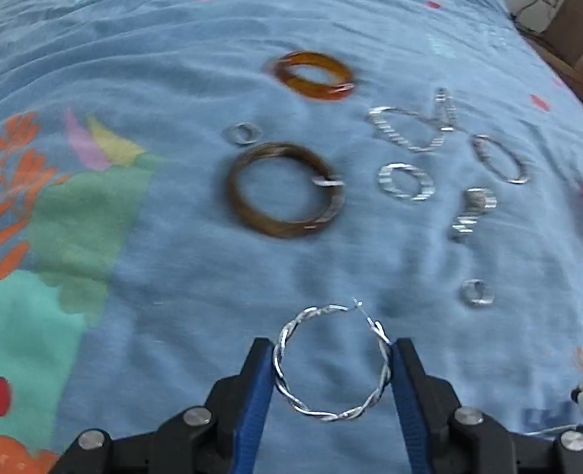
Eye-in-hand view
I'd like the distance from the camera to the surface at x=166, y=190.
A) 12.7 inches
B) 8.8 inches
B)
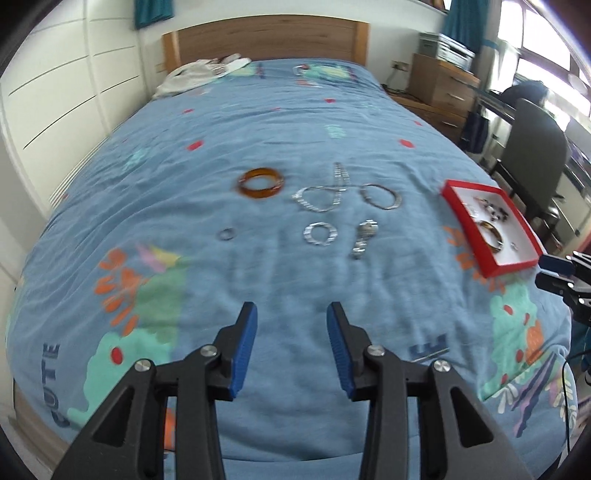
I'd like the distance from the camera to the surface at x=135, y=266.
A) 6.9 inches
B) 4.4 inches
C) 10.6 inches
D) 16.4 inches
C)
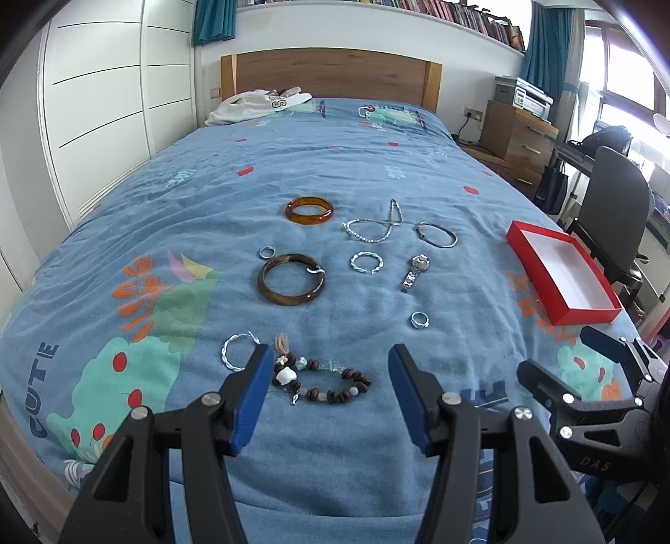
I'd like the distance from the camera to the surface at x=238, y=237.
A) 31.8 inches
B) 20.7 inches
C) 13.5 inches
C)
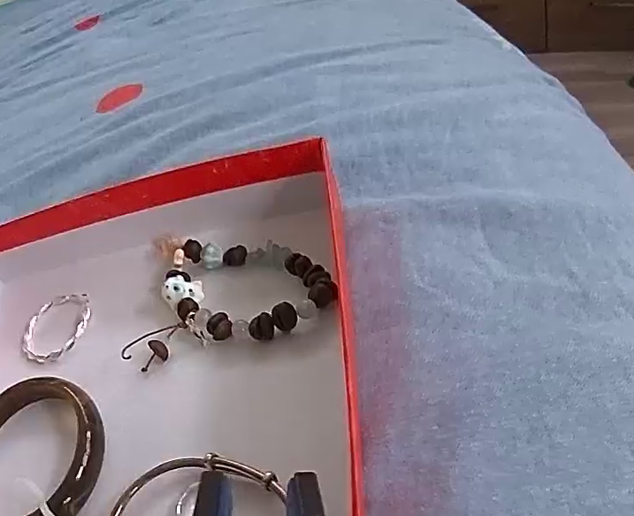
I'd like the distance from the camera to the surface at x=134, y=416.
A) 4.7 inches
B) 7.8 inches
B)
